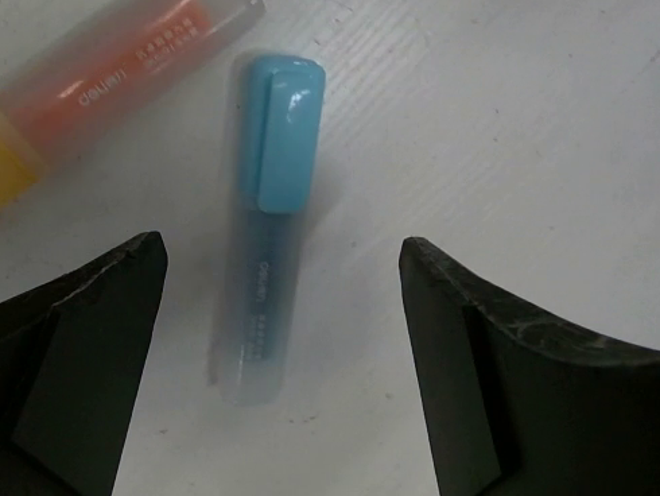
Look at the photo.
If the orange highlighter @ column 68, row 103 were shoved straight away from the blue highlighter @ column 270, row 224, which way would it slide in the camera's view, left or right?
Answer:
Left
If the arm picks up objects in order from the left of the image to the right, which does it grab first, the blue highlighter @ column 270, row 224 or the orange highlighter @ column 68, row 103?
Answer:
The orange highlighter
